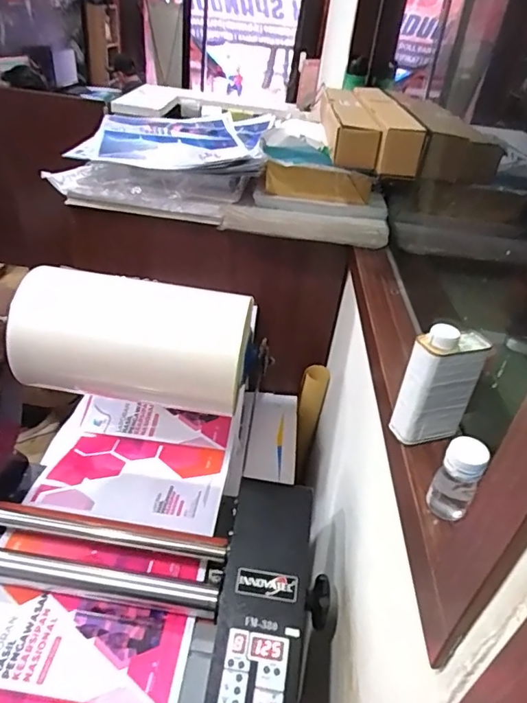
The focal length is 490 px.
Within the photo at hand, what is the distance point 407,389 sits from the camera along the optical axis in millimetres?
488

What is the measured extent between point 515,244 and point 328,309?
0.415m

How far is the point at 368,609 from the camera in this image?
635 millimetres

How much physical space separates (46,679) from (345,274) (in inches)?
33.81

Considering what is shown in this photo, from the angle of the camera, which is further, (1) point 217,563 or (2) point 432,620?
(1) point 217,563

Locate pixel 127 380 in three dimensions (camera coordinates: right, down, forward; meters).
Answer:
(-0.203, 0.044, 0.731)

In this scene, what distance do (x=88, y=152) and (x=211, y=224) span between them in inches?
10.56

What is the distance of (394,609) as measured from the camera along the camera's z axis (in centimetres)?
56.4

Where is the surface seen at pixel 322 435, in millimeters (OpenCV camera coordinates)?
(133, 188, 1090)

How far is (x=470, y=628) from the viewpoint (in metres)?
0.346

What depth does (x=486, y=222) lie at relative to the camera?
1.011 metres

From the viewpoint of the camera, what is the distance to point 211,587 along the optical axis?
27.43 inches

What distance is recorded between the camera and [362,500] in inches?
30.56

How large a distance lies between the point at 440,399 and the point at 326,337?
2.239 ft

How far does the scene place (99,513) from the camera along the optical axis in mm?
804

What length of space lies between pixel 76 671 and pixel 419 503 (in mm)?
498

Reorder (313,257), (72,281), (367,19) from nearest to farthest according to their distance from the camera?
(72,281)
(313,257)
(367,19)

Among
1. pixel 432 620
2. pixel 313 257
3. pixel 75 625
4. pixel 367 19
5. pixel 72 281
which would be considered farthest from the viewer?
pixel 367 19

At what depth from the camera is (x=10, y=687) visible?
0.599 metres

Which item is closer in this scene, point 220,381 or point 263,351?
point 220,381

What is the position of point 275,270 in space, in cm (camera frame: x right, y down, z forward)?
(2.7, -17.9, 108.4)

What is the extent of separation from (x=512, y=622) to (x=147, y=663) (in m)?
0.508
